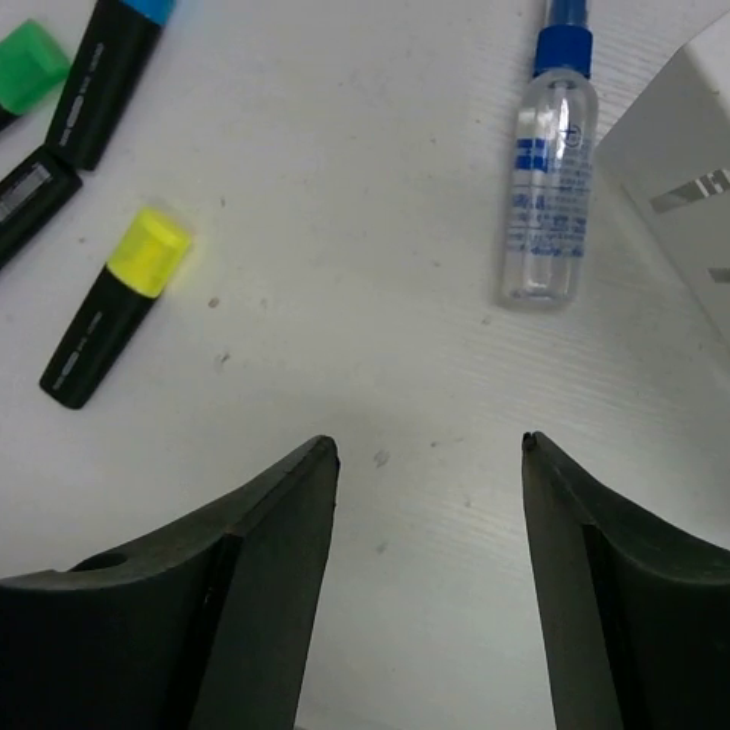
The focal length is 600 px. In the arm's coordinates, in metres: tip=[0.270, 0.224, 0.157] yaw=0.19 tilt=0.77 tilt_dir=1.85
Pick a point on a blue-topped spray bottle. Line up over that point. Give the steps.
Blue-topped spray bottle: pixel (560, 105)
Spot straight below the gripper: (464, 379)
Error right in the picture ≈ 0.041 m
Error up in the picture ≈ 0.112 m
Picture right, in the arm's axes = (cos(yaw), sin(yaw)) = (cos(0.19), sin(0.19)) = (0.982, 0.189)
Picture up, in the arm's axes = (-sin(yaw), cos(yaw)) = (-0.189, 0.982)
Move = error right × picture right + error up × picture up = 0.041 × (0.982, 0.189) + 0.112 × (-0.189, 0.982) = (0.019, 0.118) m
Target = tip + move = (0.270, 0.224) + (0.019, 0.118) = (0.289, 0.342) m
Length of the move = √(0.019² + 0.118²) = 0.120 m
Lined up before the move (within 0.02 m)? 0.120 ≥ 0.02, so no
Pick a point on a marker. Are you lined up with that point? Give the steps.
Marker: pixel (154, 244)
Spot straight below the gripper: (464, 379)
Error right in the picture ≈ -0.135 m
Error up in the picture ≈ 0.064 m
Picture right, in the arm's axes = (cos(yaw), sin(yaw)) = (cos(0.19), sin(0.19)) = (0.982, 0.189)
Picture up, in the arm's axes = (-sin(yaw), cos(yaw)) = (-0.189, 0.982)
Move = error right × picture right + error up × picture up = -0.135 × (0.982, 0.189) + 0.064 × (-0.189, 0.982) = (-0.145, 0.037) m
Target = tip + move = (0.270, 0.224) + (-0.145, 0.037) = (0.125, 0.261) m
Length of the move = √((-0.145)² + 0.037²) = 0.150 m
Lined up (within 0.02 m)? 0.150 ≥ 0.02, so no
